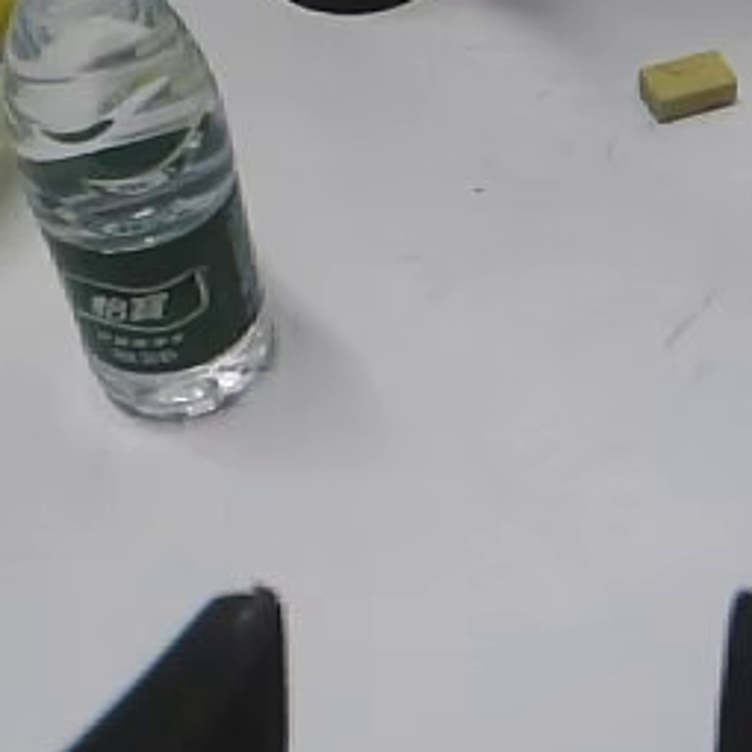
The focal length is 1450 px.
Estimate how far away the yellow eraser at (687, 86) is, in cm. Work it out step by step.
Physical size ≈ 3.3 cm
Edge pixels: (645, 97), (731, 76)
Size in the image = √((731 − 645)² + (97 − 76)²) = 89 px
Distance = focal length × physical size / size in the image = 1450 × 3.3 / 89 = 53.8 cm
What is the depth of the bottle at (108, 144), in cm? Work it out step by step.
Physical size ≈ 5.4 cm
Edge pixels: (22, 164), (223, 119)
Size in the image = √((223 − 22)² + (164 − 119)²) = 206 px
Distance = focal length × physical size / size in the image = 1450 × 5.4 / 206 = 38.0 cm
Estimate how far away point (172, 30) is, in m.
0.375
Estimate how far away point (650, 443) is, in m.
0.438
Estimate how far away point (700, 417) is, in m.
0.444
